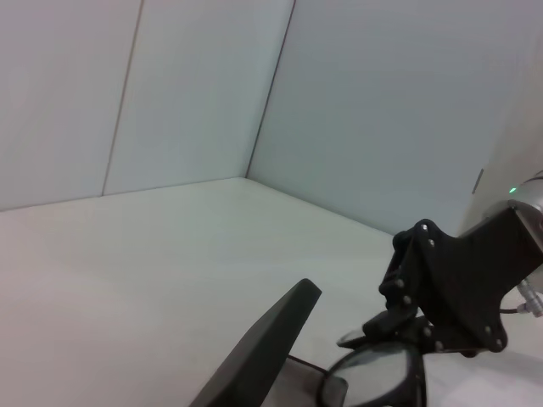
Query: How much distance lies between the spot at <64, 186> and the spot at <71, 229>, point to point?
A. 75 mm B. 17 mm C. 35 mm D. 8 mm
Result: A
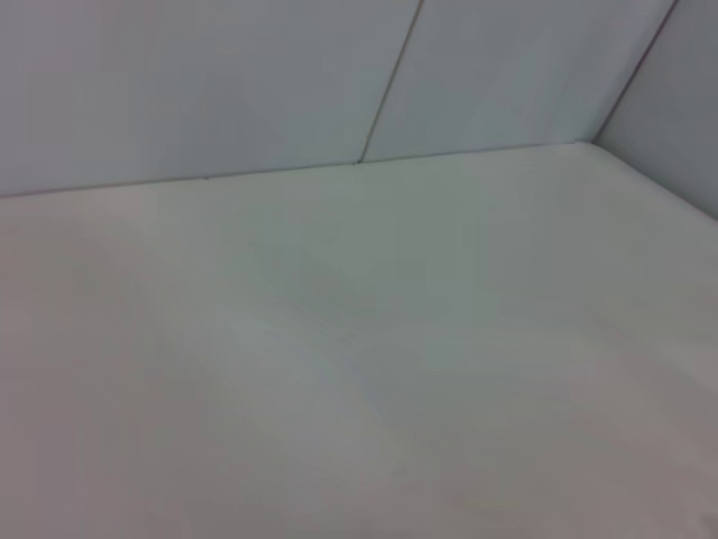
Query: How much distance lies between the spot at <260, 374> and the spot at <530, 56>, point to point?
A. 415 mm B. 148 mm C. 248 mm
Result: A
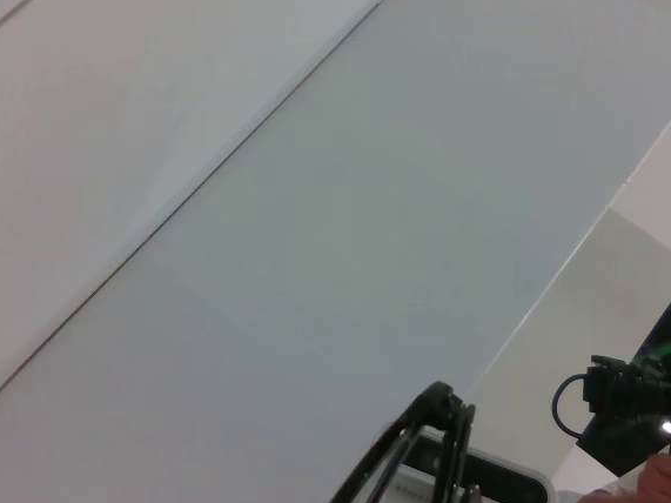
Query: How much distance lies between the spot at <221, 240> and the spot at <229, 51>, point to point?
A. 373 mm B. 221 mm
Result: B
